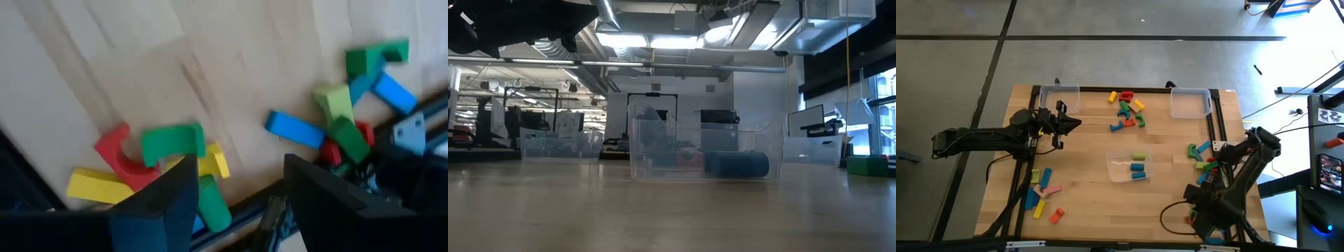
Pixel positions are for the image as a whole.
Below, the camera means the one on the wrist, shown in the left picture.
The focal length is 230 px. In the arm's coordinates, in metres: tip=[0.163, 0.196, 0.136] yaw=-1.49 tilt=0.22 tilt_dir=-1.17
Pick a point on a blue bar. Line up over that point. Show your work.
Blue bar: pixel (294, 129)
Spot straight below the gripper: (207, 104)
Offset right in the image ≈ 0.100 m
Offset up in the image ≈ -0.031 m
Image right, in the arm's axes = (cos(yaw), sin(yaw)) = (cos(-1.49), sin(-1.49)) = (0.081, -0.997)
Image up, in the arm's axes = (-sin(yaw), cos(yaw)) = (0.997, 0.081)
Move = offset right * image right + offset up * image up = 0.100 * (0.081, -0.997) + (-0.031) * (0.997, 0.081) = (-0.023, -0.102) m
Target = tip + move = (0.163, 0.196) + (-0.023, -0.102) = (0.140, 0.094) m
Distance to move = sqrt((-0.023)^2 + (-0.102)^2) = 0.105 m
Lined up to begin with (within 0.02 m)? 0.105 >= 0.02, so no
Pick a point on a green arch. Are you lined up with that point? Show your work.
Green arch: pixel (171, 142)
Spot straight below the gripper: (207, 104)
Offset right in the image ≈ -0.040 m
Offset up in the image ≈ -0.034 m
Image right, in the arm's axes = (cos(yaw), sin(yaw)) = (cos(-1.49), sin(-1.49)) = (0.081, -0.997)
Image up, in the arm's axes = (-sin(yaw), cos(yaw)) = (0.997, 0.081)
Move = offset right * image right + offset up * image up = -0.040 * (0.081, -0.997) + (-0.034) * (0.997, 0.081) = (-0.037, 0.037) m
Target = tip + move = (0.163, 0.196) + (-0.037, 0.037) = (0.126, 0.233) m
Distance to move = sqrt((-0.037)^2 + 0.037^2) = 0.052 m
Lined up (within 0.02 m)? 0.052 >= 0.02, so no
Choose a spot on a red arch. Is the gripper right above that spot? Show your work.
Red arch: pixel (120, 157)
Spot straight below the gripper: (207, 104)
Offset right in the image ≈ -0.091 m
Offset up in the image ≈ -0.046 m
Image right, in the arm's axes = (cos(yaw), sin(yaw)) = (cos(-1.49), sin(-1.49)) = (0.081, -0.997)
Image up, in the arm's axes = (-sin(yaw), cos(yaw)) = (0.997, 0.081)
Move = offset right * image right + offset up * image up = -0.091 * (0.081, -0.997) + (-0.046) * (0.997, 0.081) = (-0.053, 0.087) m
Target = tip + move = (0.163, 0.196) + (-0.053, 0.087) = (0.110, 0.283) m
Distance to move = sqrt((-0.053)^2 + 0.087^2) = 0.102 m
Lined up (within 0.02 m)? 0.102 >= 0.02, so no
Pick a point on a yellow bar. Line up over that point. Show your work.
Yellow bar: pixel (98, 185)
Spot straight below the gripper: (207, 104)
Offset right in the image ≈ -0.115 m
Offset up in the image ≈ -0.075 m
Image right, in the arm's axes = (cos(yaw), sin(yaw)) = (cos(-1.49), sin(-1.49)) = (0.081, -0.997)
Image up, in the arm's axes = (-sin(yaw), cos(yaw)) = (0.997, 0.081)
Move = offset right * image right + offset up * image up = -0.115 * (0.081, -0.997) + (-0.075) * (0.997, 0.081) = (-0.084, 0.109) m
Target = tip + move = (0.163, 0.196) + (-0.084, 0.109) = (0.079, 0.305) m
Distance to move = sqrt((-0.084)^2 + 0.109^2) = 0.138 m
Lined up to begin with (within 0.02 m)? 0.138 >= 0.02, so no
